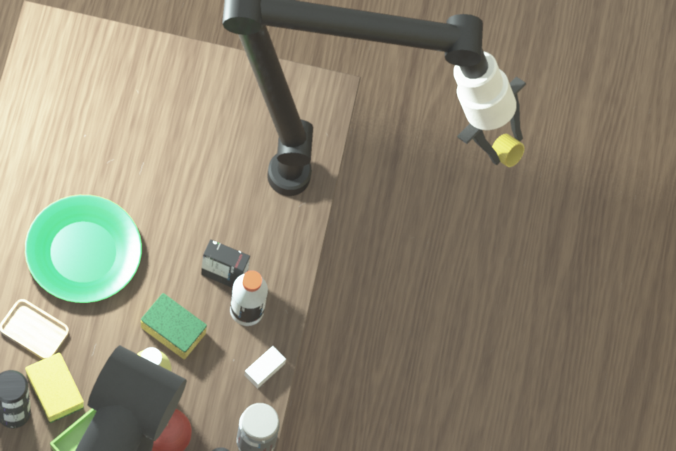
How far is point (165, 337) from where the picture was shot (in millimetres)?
3483

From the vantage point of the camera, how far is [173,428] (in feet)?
11.135

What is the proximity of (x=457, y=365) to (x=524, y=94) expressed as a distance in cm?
61.8

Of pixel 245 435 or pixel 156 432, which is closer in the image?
pixel 156 432

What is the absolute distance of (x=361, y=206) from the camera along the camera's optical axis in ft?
14.734

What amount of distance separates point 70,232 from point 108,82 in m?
0.276

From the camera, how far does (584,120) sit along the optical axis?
4.613m

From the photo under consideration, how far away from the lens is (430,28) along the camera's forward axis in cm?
321.3

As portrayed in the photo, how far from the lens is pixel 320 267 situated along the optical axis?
4432 mm

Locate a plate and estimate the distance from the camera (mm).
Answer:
[83, 248], 3561 mm

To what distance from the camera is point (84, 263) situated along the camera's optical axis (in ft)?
11.654

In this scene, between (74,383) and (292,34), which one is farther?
(292,34)

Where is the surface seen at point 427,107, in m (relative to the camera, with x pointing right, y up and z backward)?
(0.185, 0.243, -4.589)

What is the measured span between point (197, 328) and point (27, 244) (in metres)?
0.306

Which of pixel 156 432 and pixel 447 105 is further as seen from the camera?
pixel 447 105

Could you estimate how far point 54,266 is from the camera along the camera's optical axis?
354.5 centimetres

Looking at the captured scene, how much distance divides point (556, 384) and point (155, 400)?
5.592ft

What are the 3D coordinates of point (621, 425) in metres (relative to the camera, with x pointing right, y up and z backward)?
(0.556, -0.392, -4.367)
